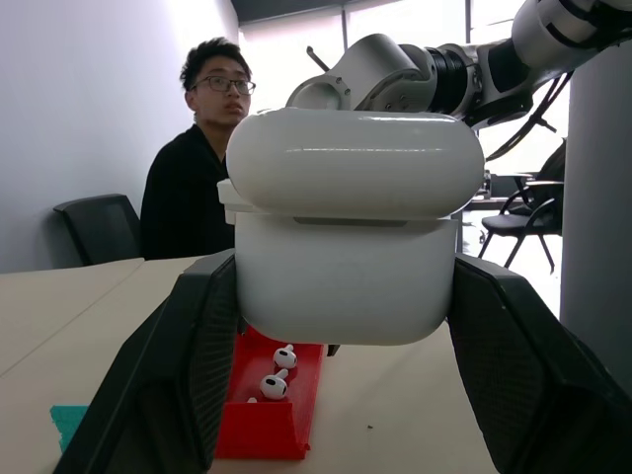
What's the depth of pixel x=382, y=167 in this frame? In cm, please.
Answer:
7.4 centimetres
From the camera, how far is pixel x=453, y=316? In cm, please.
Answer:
9.0 centimetres
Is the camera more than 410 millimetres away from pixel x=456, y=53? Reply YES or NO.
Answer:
NO
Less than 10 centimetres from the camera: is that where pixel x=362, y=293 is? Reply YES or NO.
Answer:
YES
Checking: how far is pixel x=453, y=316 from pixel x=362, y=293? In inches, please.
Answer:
0.9 inches
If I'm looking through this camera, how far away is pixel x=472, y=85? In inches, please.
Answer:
12.6 inches
